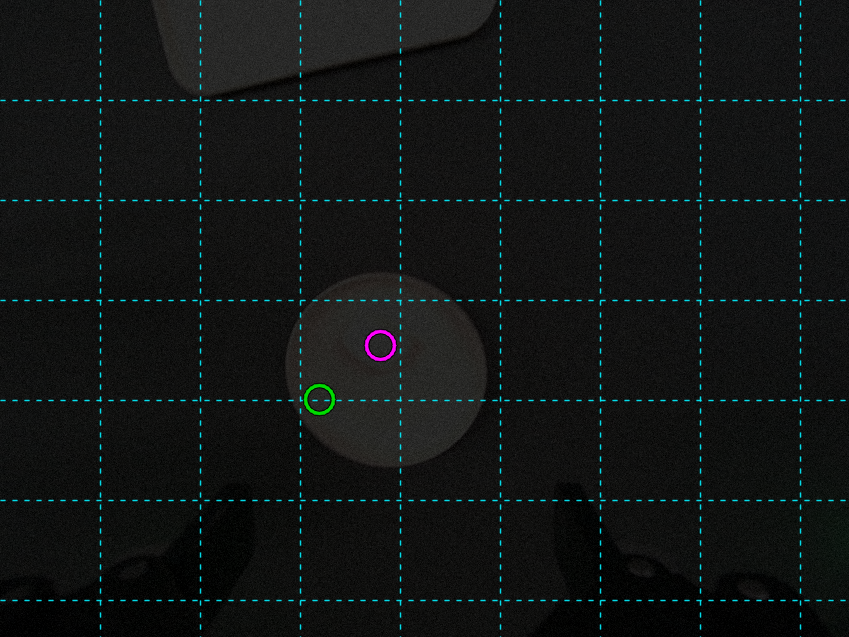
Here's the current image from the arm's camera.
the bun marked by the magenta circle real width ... 4.5 cm
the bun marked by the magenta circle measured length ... 6.7 cm
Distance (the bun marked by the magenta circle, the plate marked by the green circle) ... 9.6 cm
